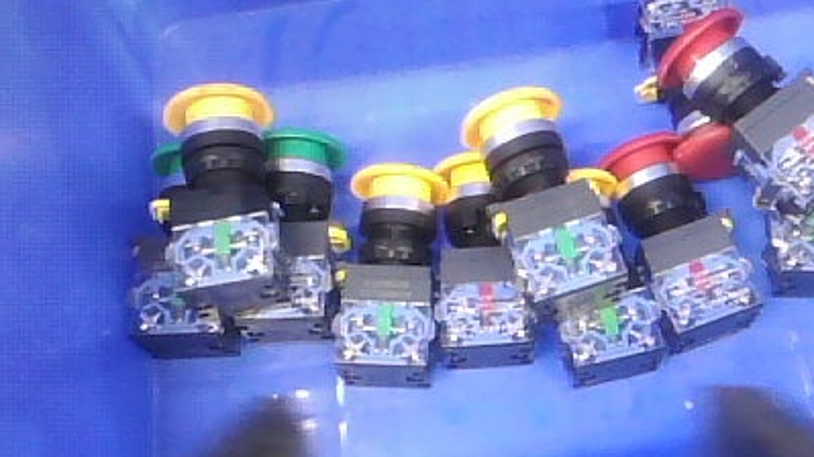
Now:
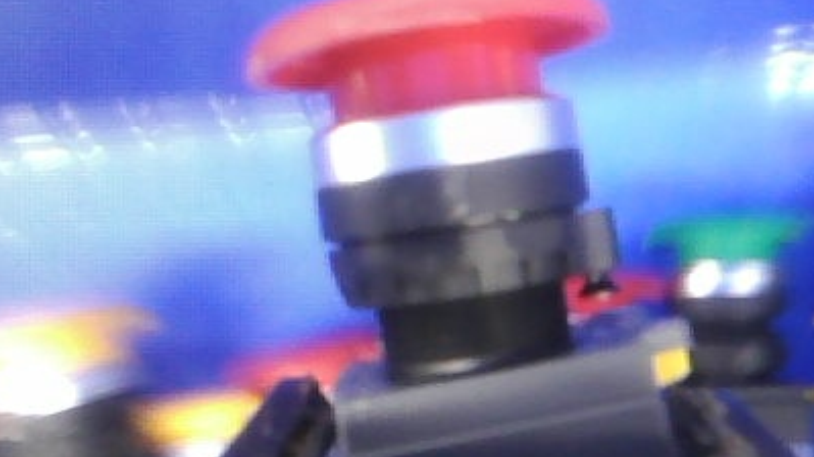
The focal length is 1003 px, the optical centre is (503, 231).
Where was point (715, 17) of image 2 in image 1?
out of view
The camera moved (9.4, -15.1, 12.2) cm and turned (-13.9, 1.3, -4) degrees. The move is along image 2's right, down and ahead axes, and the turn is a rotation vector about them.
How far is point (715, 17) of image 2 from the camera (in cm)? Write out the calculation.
Same point in image 1: out of view, so can't triangulate
Depth: about 29.1 cm
